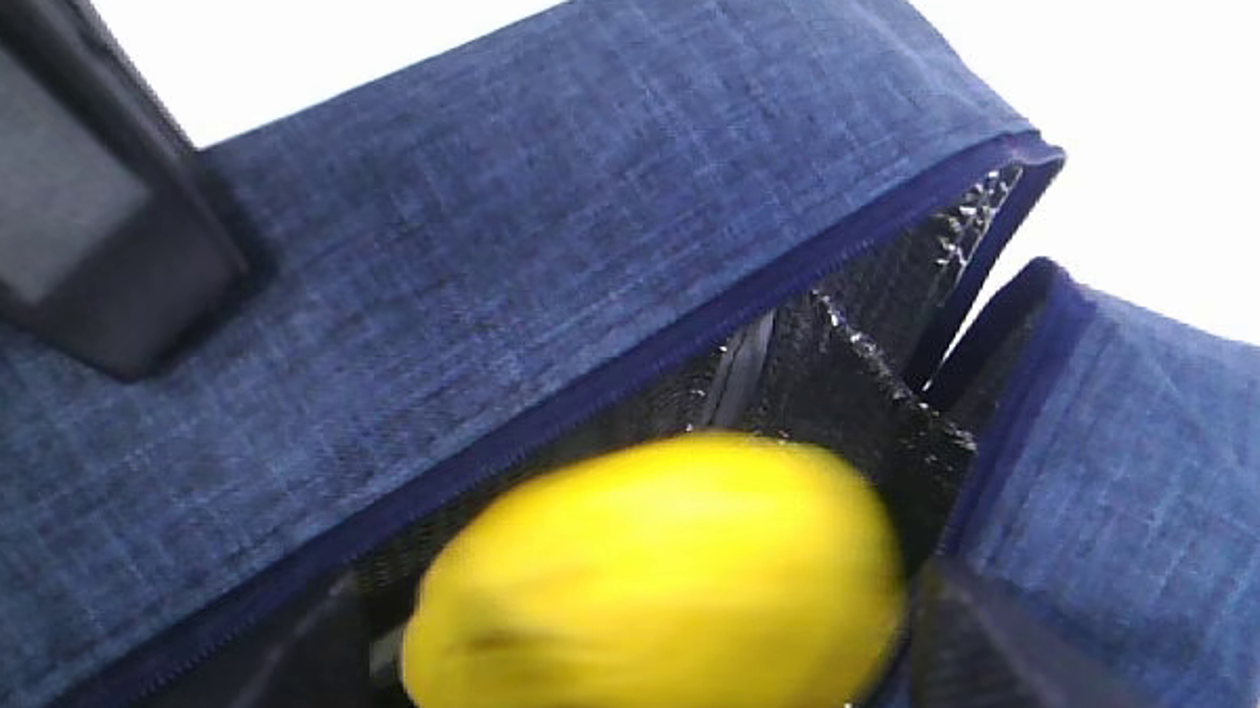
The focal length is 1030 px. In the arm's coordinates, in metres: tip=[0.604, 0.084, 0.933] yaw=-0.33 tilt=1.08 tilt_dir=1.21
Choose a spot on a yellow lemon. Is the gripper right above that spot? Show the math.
Yellow lemon: pixel (656, 648)
Where the gripper would land: (637, 636)
Offset right in the picture: about 0.003 m
Offset up in the picture: about -0.001 m
Picture right, in the arm's axes = (cos(yaw), sin(yaw)) = (cos(-0.33), sin(-0.33)) = (0.946, -0.324)
Picture up, in the arm's axes = (-sin(yaw), cos(yaw)) = (0.324, 0.946)
Move = offset right * picture right + offset up * picture up = 0.003 * (0.946, -0.324) + (-0.001) * (0.324, 0.946) = (0.003, -0.002) m
New position = tip + move = (0.604, 0.084) + (0.003, -0.002) = (0.607, 0.082) m
Distance to move = sqrt(0.003^2 + (-0.002)^2) = 0.004 m
Lined up (within 0.02 m)? 0.004 < 0.02, so yes
